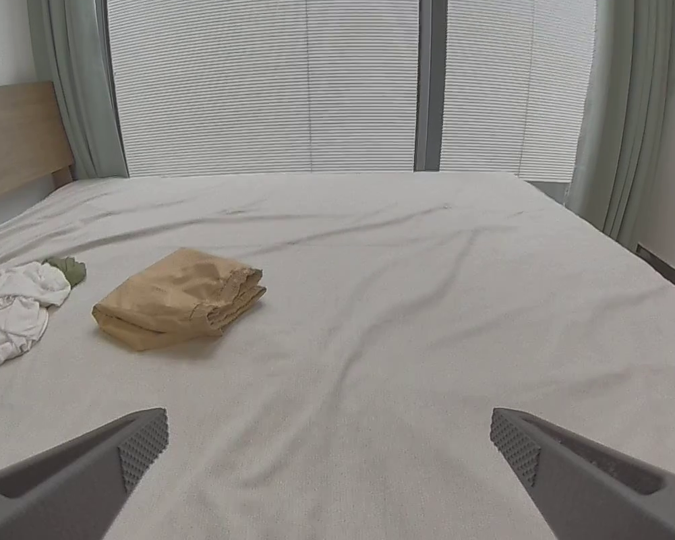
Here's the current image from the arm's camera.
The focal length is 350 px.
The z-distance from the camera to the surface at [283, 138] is 1.416 m.
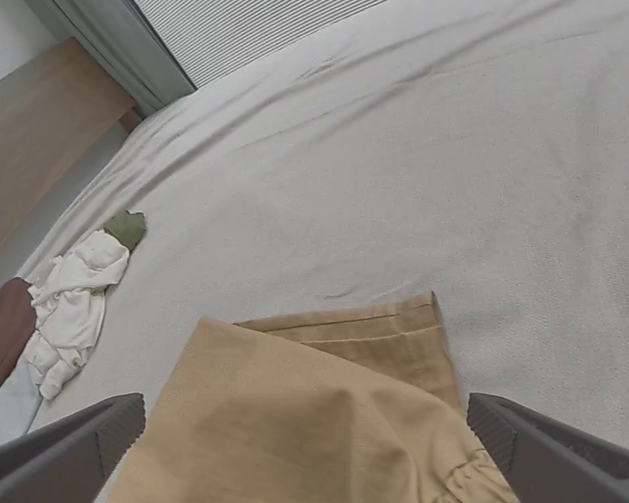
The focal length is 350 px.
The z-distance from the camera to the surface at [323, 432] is 0.154 m.
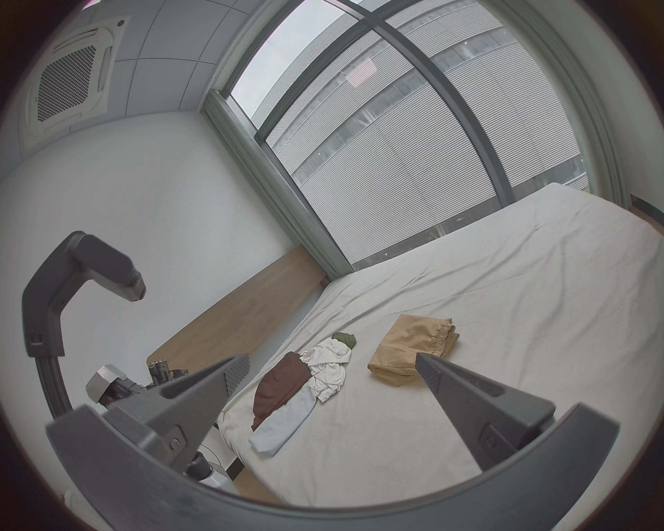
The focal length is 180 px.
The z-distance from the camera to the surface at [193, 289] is 0.966 m.
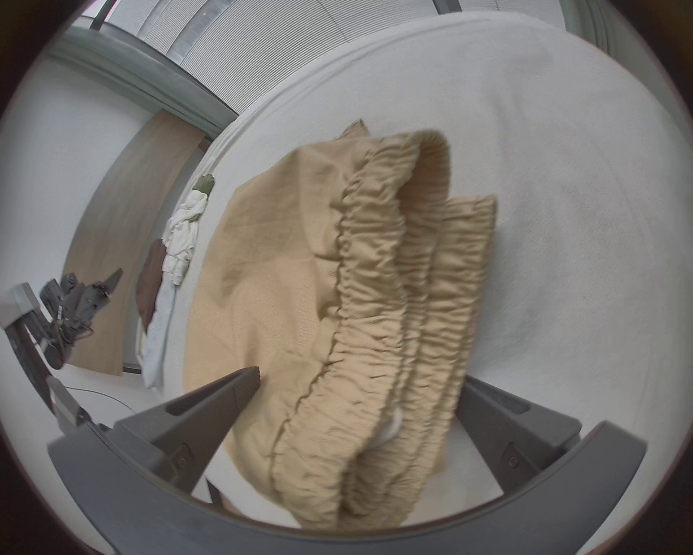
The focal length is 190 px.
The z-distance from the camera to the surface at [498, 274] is 0.071 m.
